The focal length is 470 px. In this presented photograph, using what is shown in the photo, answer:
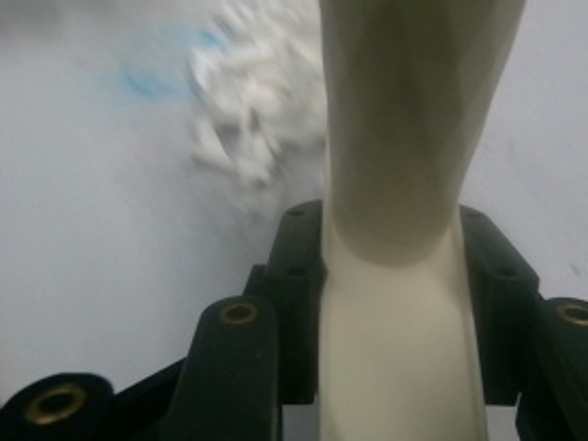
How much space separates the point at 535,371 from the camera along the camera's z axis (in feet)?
0.23

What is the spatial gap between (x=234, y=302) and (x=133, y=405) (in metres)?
0.02

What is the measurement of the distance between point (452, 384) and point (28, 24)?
0.24m

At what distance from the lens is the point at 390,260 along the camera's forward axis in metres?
0.09

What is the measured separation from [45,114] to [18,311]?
0.272 ft

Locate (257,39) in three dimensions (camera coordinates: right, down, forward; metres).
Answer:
(-0.017, -0.086, 0.226)

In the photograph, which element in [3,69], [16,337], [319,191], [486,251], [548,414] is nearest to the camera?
[548,414]

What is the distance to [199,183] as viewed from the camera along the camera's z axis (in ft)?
0.63

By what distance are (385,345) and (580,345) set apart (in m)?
0.03

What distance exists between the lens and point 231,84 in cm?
21.4

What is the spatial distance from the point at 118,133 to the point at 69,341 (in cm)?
8.5

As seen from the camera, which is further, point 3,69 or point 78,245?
point 3,69

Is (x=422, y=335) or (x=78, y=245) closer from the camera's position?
(x=422, y=335)

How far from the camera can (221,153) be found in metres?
0.20

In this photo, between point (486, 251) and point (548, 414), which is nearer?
point (548, 414)

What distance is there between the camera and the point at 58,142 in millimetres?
196

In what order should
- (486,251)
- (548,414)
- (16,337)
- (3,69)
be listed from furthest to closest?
(3,69) → (16,337) → (486,251) → (548,414)

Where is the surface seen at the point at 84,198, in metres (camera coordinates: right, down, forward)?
(-0.079, -0.008, 0.186)

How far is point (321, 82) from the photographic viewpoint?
214 mm

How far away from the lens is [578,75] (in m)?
0.23

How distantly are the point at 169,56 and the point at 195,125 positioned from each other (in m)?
0.04

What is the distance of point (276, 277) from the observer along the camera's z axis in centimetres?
8.2

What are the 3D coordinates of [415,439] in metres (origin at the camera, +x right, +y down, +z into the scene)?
(0.019, 0.034, 0.070)
